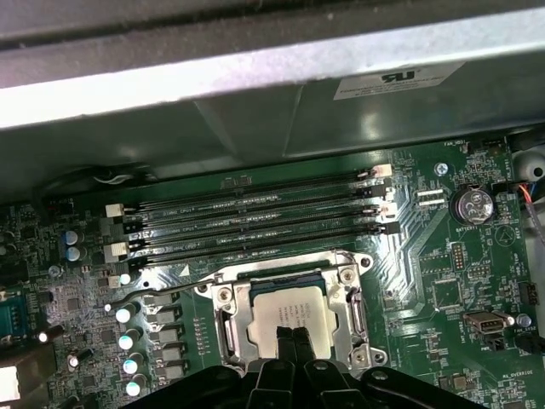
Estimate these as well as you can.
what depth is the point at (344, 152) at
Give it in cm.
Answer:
Approx. 19cm
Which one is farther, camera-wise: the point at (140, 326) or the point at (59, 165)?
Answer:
The point at (140, 326)
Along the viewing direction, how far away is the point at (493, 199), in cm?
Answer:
Approx. 20cm
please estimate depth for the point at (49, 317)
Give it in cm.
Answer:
Approx. 19cm
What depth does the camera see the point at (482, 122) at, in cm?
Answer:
Approx. 17cm
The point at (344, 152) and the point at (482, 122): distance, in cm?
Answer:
Approx. 7cm
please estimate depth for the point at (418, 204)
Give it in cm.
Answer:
Approx. 19cm
